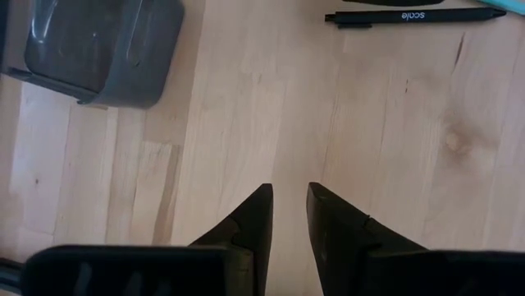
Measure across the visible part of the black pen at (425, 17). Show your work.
True size ~ 14.3 cm
Edges: (325, 20), (503, 15)
Size in the image = sqrt((503 - 325)**2 + (20 - 15)**2) = 178 px
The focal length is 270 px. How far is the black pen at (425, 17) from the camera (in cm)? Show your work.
Distance from the camera = focal length * true size / size in the image = 270 * 14.3 / 178 = 21.7 cm
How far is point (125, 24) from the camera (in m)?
0.192
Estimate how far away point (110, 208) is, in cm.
28.3
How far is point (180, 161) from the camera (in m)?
0.269
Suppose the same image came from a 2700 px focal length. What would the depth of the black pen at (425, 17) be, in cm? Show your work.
Distance from the camera = focal length * true size / size in the image = 2700 * 14.3 / 178 = 216.9 cm
